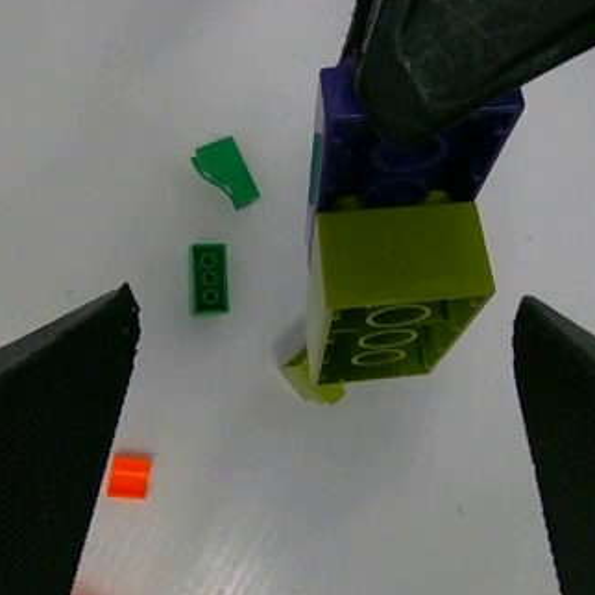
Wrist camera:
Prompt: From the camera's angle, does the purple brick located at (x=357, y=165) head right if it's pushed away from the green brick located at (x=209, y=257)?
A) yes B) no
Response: A

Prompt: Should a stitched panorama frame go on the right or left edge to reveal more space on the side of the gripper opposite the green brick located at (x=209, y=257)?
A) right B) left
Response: A

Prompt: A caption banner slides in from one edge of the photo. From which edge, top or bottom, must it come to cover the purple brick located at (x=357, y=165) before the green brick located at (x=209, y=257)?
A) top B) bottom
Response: A

